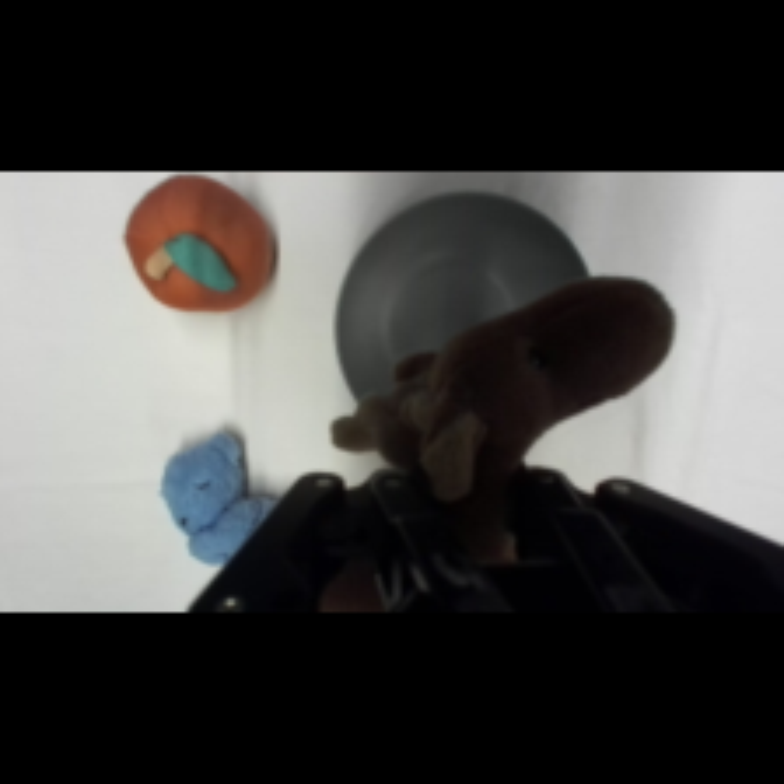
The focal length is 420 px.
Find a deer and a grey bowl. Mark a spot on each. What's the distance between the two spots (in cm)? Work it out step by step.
Deer: pixel (526, 390), depth ≈ 11.8 cm
Grey bowl: pixel (453, 281), depth ≈ 33.6 cm
Difference in the image plane ≈ 9.1 cm
Depth difference = 33.6 - 11.8 = 21.8 cm
Straight-line distance = √(difference in the image plane² + depth difference²) = √(9.1² + 21.8²) = 23.6 cm
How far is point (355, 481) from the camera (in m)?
0.384
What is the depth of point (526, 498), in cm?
11.6
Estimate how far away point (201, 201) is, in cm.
28.2
